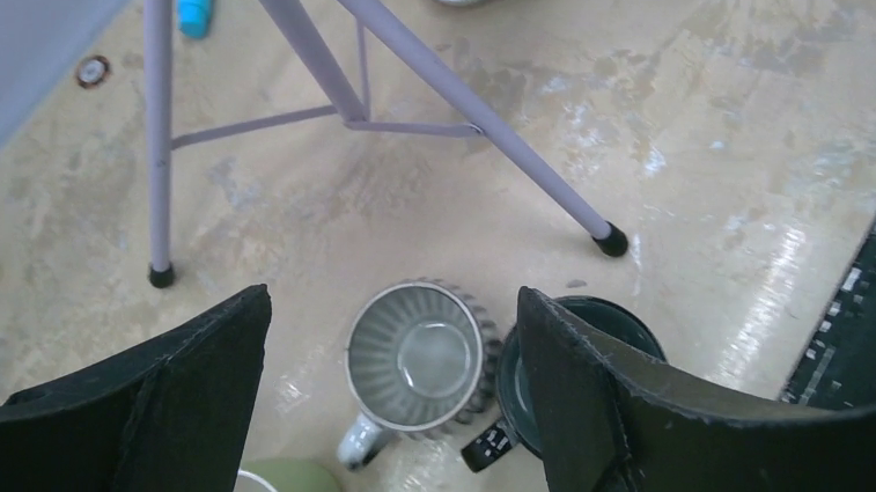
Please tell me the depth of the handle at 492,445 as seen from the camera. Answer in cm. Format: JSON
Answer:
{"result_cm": 26.8}
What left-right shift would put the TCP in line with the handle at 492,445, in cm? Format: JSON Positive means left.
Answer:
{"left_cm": -4.7}
